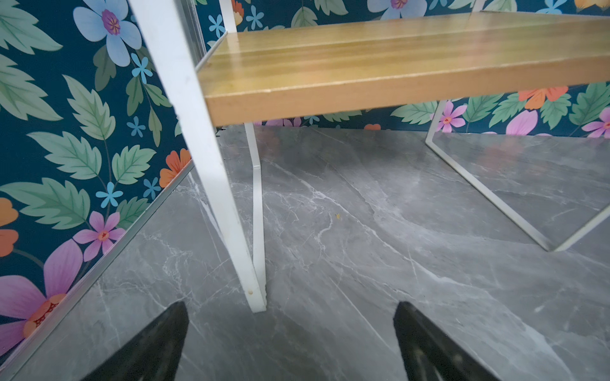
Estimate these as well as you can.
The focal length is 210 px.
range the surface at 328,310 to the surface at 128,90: 381 millimeters.
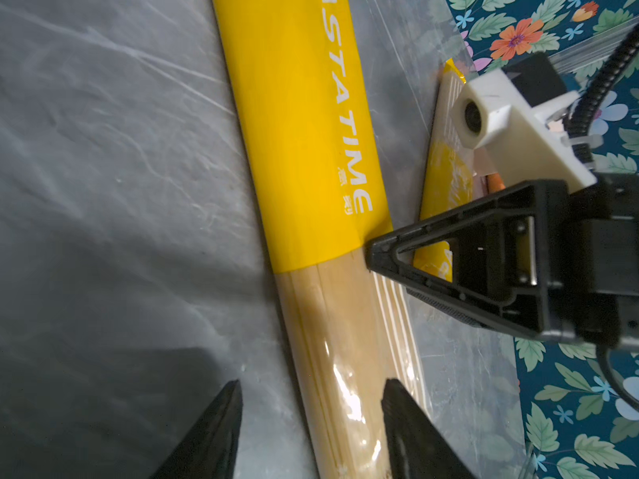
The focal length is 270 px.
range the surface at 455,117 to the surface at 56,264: 214 millimeters.
